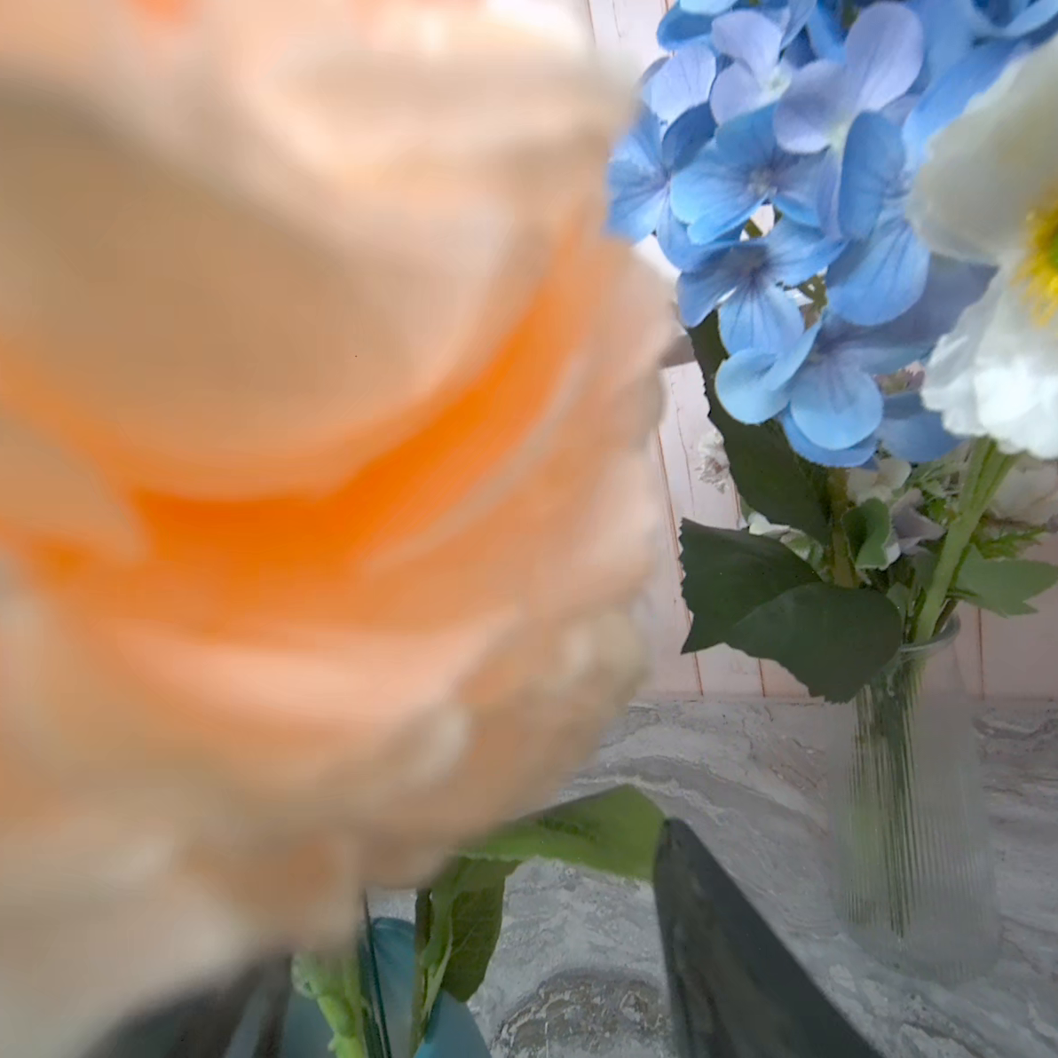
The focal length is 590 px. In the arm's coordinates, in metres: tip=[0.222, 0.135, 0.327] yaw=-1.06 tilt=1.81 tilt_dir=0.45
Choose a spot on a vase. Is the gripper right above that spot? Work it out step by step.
Vase: at (908, 804)
Where the gripper would land: below the picture
Offset right in the picture ≈ 0.199 m
Offset up in the picture ≈ 0.207 m
Picture right, in the arm's axes = (cos(yaw), sin(yaw)) = (cos(-1.06), sin(-1.06)) = (0.489, -0.872)
Picture up, in the arm's axes = (-sin(yaw), cos(yaw)) = (0.872, 0.489)
Move = offset right × picture right + offset up × picture up = 0.199 × (0.489, -0.872) + 0.207 × (0.872, 0.489) = (0.278, -0.072) m
New position = tip + move = (0.222, 0.135) + (0.278, -0.072) = (0.500, 0.063) m
Distance to move = √(0.278² + (-0.072)²) = 0.287 m
Lined up (within 0.02 m)? 0.287 ≥ 0.02, so no
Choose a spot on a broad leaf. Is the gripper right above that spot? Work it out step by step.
Broad leaf: at (742, 567)
Where the gripper would land: below the picture
Offset right in the picture ≈ 0.110 m
Offset up in the picture ≈ 0.158 m
Picture right, in the arm's axes = (cos(yaw), sin(yaw)) = (cos(-1.06), sin(-1.06)) = (0.489, -0.872)
Picture up, in the arm's axes = (-sin(yaw), cos(yaw)) = (0.872, 0.489)
Move = offset right × picture right + offset up × picture up = 0.110 × (0.489, -0.872) + 0.158 × (0.872, 0.489) = (0.192, -0.019) m
New position = tip + move = (0.222, 0.135) + (0.192, -0.019) = (0.414, 0.116) m
Distance to move = √(0.192² + (-0.019)²) = 0.193 m
Lined up (within 0.02 m)? 0.193 ≥ 0.02, so no
